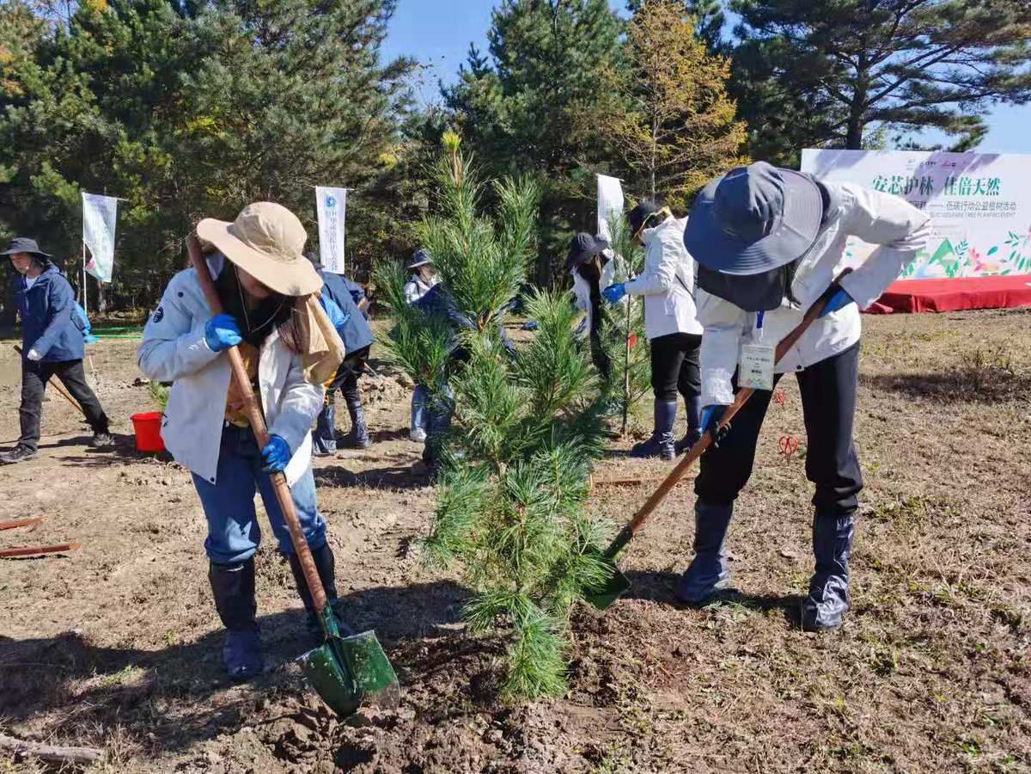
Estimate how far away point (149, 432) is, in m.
6.105
